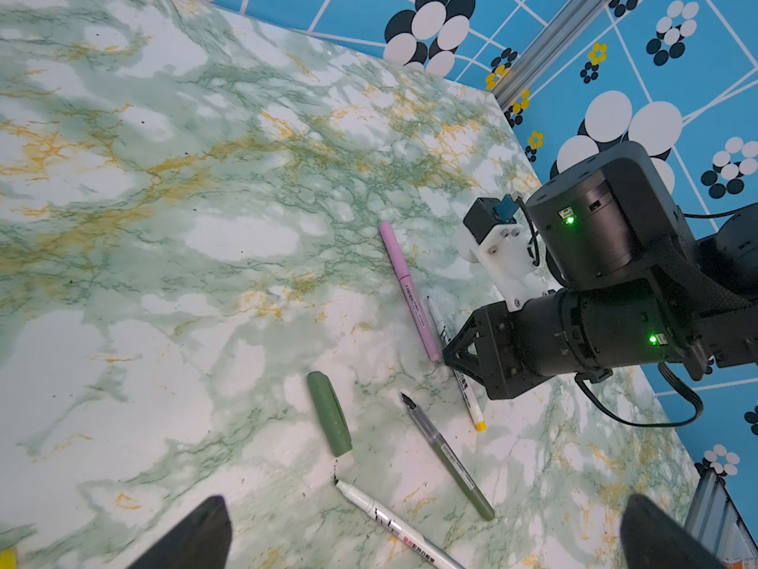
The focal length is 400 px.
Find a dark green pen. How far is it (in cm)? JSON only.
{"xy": [448, 458], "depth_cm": 33.2}
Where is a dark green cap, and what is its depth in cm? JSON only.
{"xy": [329, 413], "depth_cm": 28.3}
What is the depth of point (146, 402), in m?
0.229
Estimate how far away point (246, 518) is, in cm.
23.5
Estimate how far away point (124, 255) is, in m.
0.254
